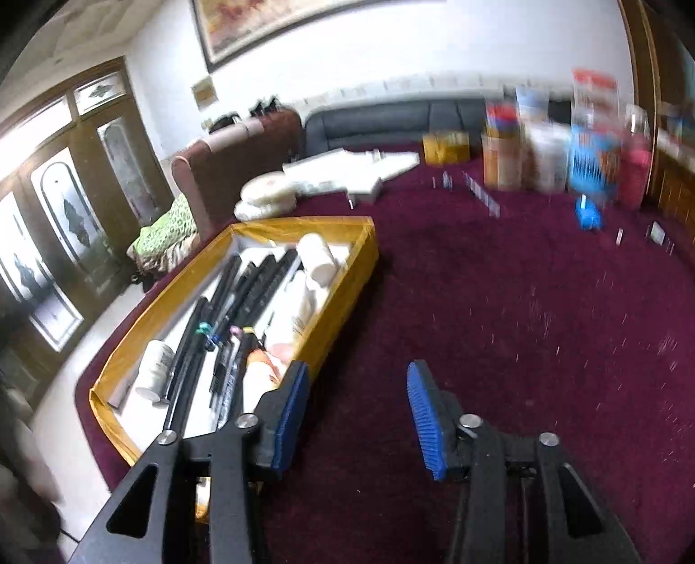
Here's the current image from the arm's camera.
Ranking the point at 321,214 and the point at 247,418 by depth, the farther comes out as the point at 321,214.
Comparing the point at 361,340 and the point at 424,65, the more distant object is the point at 424,65.
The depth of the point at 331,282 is 11.6 in.
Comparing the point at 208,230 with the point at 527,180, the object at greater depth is the point at 208,230.
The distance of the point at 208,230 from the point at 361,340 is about 56.0 in.
